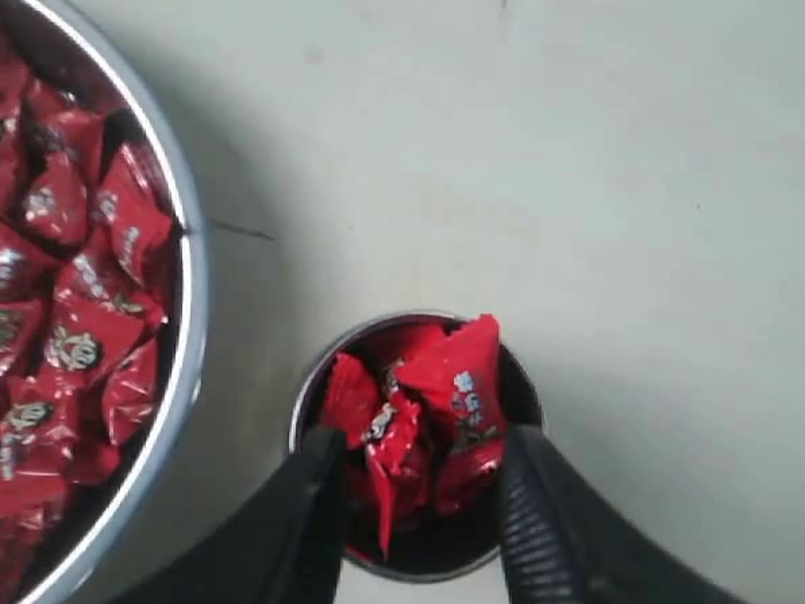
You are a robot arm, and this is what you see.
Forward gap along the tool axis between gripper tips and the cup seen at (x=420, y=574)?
Something like 29 millimeters.
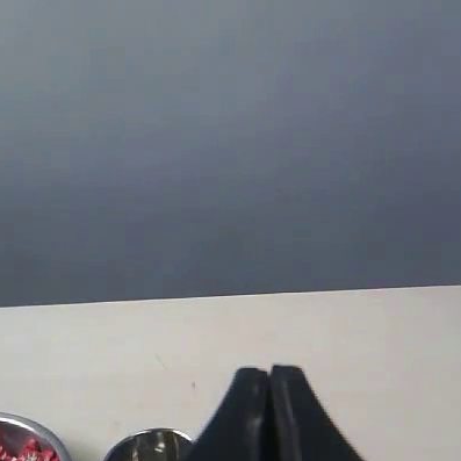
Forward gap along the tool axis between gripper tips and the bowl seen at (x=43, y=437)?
Something like 287 millimeters.
